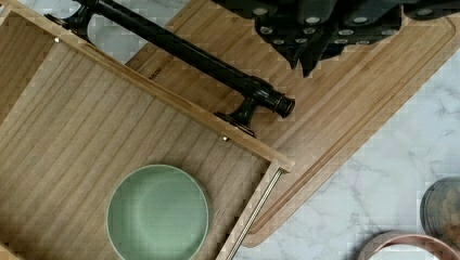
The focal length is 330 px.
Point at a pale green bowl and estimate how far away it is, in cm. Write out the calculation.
Pixel: (156, 213)
Endpoints: (106, 212), (211, 212)
Apparent size = 211 - 106 = 105 px
True size ≈ 11.7 cm
Distance = focal length * true size / apparent size = 330 * 11.7 / 105 = 36.8 cm
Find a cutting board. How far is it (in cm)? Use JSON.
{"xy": [353, 92], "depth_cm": 43.0}
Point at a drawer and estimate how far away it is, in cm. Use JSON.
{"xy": [81, 125], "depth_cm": 43.0}
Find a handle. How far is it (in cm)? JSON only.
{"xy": [189, 53], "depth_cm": 37.4}
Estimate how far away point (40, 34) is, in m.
0.42
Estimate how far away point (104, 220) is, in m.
0.41
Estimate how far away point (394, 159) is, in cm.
42.5
